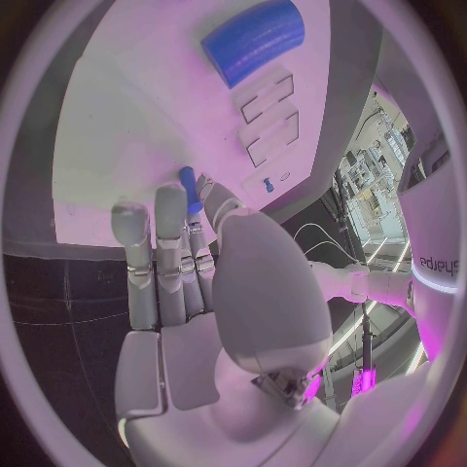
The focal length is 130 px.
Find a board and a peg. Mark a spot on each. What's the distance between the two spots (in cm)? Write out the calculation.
Board: pixel (136, 127), depth ≈ 7.9 cm
Peg: pixel (190, 188), depth ≈ 12.3 cm
Gap across the image ≈ 5.1 cm
Depth gap = 12.3 - 7.9 = 4.4 cm
Distance = sqrt(gap across the image^2 + depth gap^2) = sqrt(5.1^2 + 4.4^2) = 6.7 cm
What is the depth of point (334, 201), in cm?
63.0
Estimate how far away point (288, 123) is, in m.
0.118
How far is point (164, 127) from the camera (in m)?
0.093
